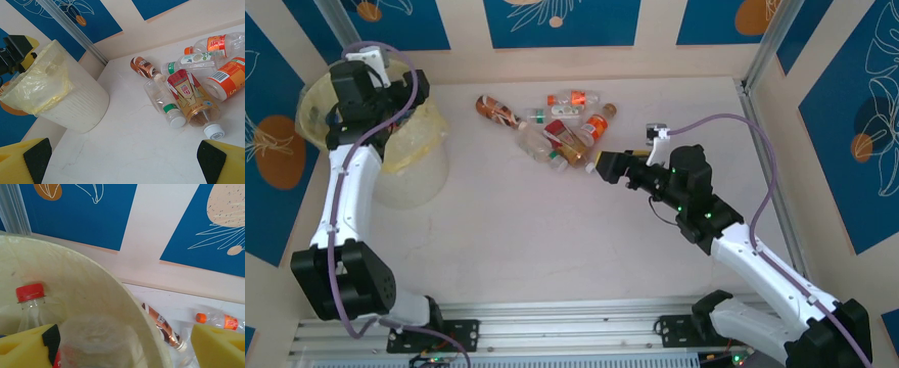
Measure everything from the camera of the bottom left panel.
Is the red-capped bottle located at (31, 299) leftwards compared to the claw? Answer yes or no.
Yes
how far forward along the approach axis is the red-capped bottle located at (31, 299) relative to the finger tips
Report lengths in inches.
3.6
